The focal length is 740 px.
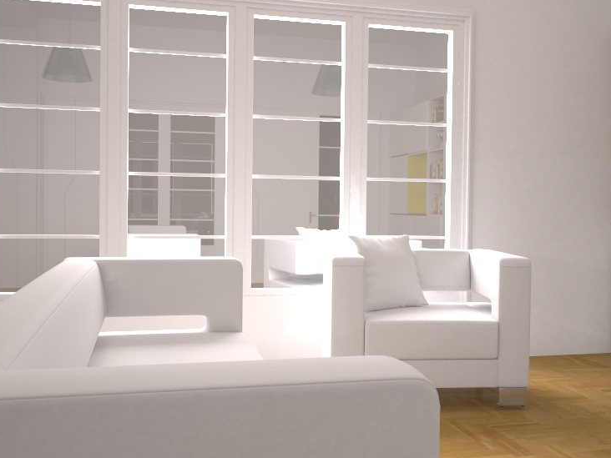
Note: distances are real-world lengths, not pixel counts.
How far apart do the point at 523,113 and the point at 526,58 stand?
1.31 feet

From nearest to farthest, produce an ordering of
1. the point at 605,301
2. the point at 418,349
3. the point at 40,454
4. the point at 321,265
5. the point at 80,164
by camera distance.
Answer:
1. the point at 40,454
2. the point at 418,349
3. the point at 80,164
4. the point at 321,265
5. the point at 605,301

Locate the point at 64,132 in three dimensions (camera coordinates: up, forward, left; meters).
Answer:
(0.61, 4.78, 1.52)

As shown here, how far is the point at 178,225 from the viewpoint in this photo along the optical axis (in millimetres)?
4938

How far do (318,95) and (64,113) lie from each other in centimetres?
165

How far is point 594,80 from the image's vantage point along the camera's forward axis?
18.0 ft

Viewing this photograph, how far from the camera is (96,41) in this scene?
479 cm

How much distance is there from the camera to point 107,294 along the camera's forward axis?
3.37 meters

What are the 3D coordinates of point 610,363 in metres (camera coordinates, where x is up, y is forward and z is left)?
(-0.97, 5.21, -2.19)

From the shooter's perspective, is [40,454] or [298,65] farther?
[298,65]

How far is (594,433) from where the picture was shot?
358 centimetres

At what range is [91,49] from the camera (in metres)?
4.79

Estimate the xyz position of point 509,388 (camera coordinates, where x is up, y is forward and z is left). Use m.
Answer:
(-0.87, 3.99, -1.11)

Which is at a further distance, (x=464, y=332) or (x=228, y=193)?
(x=228, y=193)

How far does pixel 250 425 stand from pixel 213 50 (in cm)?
419

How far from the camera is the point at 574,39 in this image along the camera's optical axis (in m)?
5.44

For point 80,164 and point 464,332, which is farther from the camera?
point 80,164

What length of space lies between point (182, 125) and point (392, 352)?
2.10m

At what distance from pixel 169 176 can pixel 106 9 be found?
112 centimetres

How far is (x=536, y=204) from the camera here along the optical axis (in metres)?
5.42

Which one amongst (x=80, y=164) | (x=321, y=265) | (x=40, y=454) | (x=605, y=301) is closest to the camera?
(x=40, y=454)

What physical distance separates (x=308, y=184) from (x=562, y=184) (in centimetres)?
194

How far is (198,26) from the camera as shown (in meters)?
4.92
